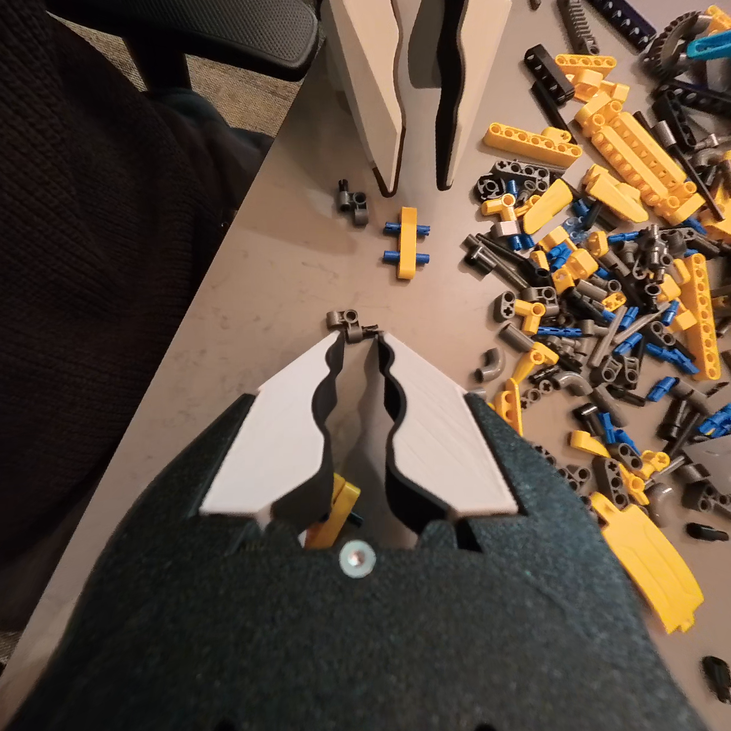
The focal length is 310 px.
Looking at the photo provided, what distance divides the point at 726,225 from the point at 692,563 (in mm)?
189

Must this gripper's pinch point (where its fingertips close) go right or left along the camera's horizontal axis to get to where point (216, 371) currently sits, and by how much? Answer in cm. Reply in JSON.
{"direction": "left", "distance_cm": 7.2}

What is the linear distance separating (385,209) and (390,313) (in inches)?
2.33

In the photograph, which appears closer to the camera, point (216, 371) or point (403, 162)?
point (216, 371)

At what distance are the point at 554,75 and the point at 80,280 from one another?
0.965ft

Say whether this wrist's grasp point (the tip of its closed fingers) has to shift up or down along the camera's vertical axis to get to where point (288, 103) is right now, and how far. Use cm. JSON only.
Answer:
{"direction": "up", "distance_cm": 83.2}

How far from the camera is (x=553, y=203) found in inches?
6.70

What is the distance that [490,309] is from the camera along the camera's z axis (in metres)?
0.167

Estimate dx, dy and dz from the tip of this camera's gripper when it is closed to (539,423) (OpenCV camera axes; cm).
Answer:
(9.1, 4.5, 0.7)

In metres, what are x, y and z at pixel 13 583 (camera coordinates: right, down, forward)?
(-0.238, 0.148, 0.208)

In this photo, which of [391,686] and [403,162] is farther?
[403,162]

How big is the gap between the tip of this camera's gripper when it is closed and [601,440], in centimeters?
13.4

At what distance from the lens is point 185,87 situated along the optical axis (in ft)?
1.098

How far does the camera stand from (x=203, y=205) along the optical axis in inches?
8.84

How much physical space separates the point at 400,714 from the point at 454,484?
39 mm

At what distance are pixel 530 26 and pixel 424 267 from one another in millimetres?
182

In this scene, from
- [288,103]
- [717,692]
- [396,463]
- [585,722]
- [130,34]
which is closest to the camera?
[585,722]

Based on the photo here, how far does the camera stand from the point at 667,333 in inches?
6.51

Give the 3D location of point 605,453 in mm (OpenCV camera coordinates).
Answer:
(122, 45, 155)

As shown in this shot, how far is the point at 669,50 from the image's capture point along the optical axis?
7.42 inches

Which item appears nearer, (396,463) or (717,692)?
(396,463)

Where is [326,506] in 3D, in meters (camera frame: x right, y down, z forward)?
(-0.009, 0.034, 0.075)

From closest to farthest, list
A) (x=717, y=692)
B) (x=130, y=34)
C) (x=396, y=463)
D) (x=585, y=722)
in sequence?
(x=585, y=722) < (x=396, y=463) < (x=717, y=692) < (x=130, y=34)

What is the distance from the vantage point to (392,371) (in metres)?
0.106

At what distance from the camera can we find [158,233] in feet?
0.651

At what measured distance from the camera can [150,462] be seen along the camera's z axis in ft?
0.458
